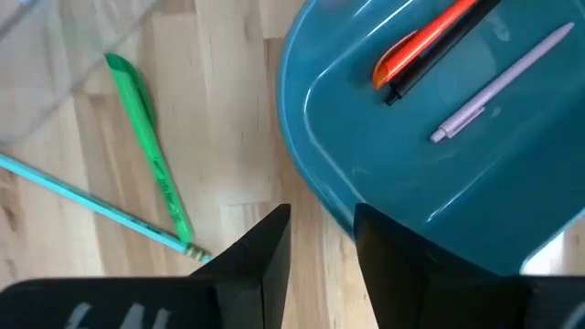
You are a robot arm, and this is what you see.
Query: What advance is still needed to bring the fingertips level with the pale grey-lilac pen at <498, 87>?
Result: 0.146 metres
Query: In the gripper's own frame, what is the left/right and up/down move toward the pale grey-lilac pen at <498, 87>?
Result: Right by 0.149 metres; up by 0.032 metres
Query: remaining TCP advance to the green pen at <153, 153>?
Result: 0.099 metres
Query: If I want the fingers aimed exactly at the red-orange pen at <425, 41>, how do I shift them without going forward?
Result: Right by 0.081 metres; up by 0.064 metres
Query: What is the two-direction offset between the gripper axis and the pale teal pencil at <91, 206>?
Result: Left by 0.156 metres; down by 0.044 metres
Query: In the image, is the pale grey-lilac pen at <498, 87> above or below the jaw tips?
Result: Above
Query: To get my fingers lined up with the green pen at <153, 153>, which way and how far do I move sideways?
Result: Left by 0.111 metres
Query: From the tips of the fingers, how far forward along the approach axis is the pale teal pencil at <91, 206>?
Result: 0.088 metres
